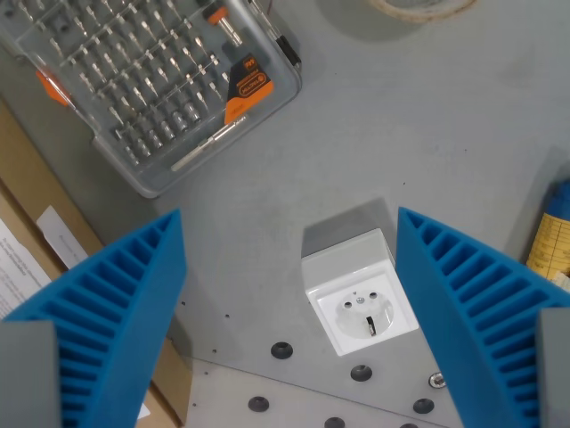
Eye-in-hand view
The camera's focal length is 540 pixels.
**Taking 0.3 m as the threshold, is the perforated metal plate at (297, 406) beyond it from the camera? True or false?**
true

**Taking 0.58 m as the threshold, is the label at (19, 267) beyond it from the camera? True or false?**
false

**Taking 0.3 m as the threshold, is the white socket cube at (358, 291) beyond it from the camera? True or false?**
true

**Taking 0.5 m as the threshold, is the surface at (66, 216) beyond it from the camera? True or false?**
false

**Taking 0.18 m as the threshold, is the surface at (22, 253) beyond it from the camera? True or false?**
true

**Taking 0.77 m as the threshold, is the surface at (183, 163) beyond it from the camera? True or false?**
false

